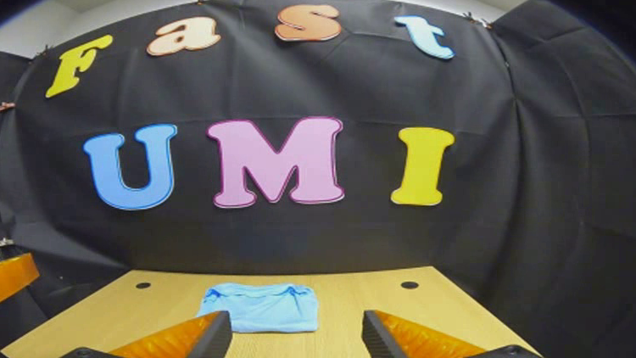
1. From the camera, how far is the point at (336,77)?
(A) 18.3 cm (B) 65.6 cm (C) 9.6 cm (D) 34.6 cm
(B) 65.6 cm
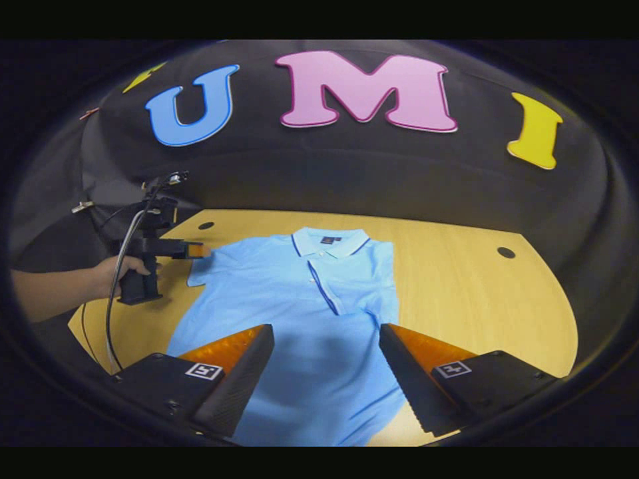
2. From the camera, how far is the point at (345,266)?
(A) 10.2 cm (B) 73.0 cm (C) 37.9 cm (D) 19.7 cm
(C) 37.9 cm
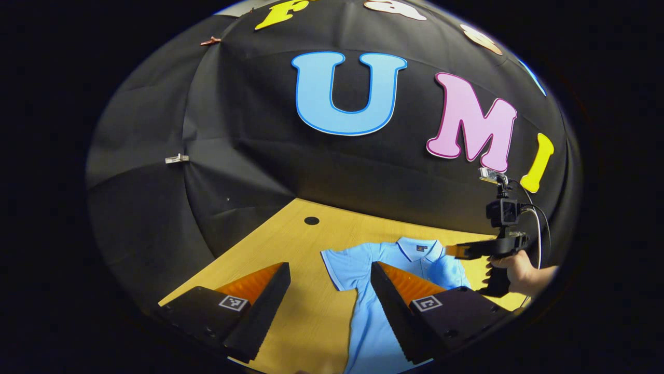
3. From the camera, how far is the point at (432,203)?
(A) 50.0 cm (B) 31.4 cm (C) 19.7 cm (D) 12.4 cm
(A) 50.0 cm
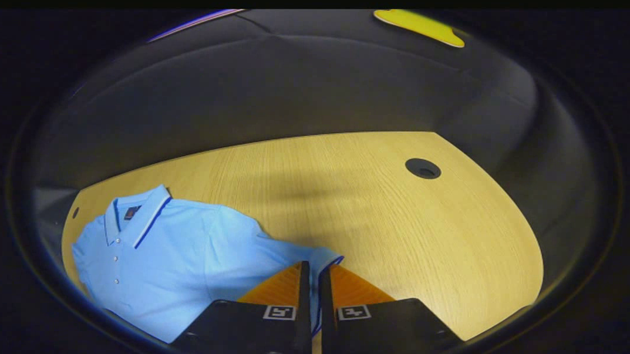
4. From the camera, how far is the point at (459,164)?
(A) 25.1 cm (B) 15.8 cm
(A) 25.1 cm
